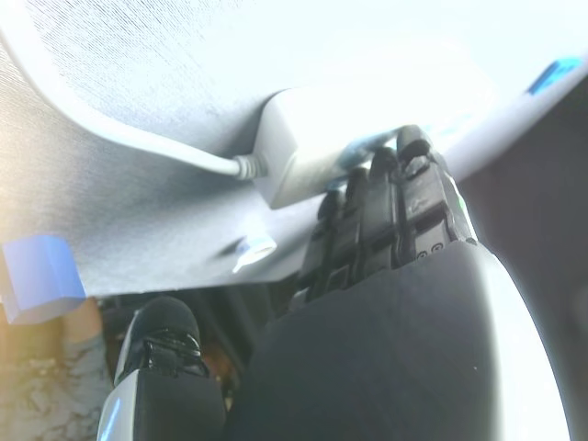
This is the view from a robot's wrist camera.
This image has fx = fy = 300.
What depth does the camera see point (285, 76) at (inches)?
5.6 in
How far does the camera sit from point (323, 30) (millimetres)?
129 mm
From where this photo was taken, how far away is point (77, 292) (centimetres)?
15.7 cm
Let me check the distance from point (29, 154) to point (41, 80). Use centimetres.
4.1 cm
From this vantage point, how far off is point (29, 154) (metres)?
0.110 m
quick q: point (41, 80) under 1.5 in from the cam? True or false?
false
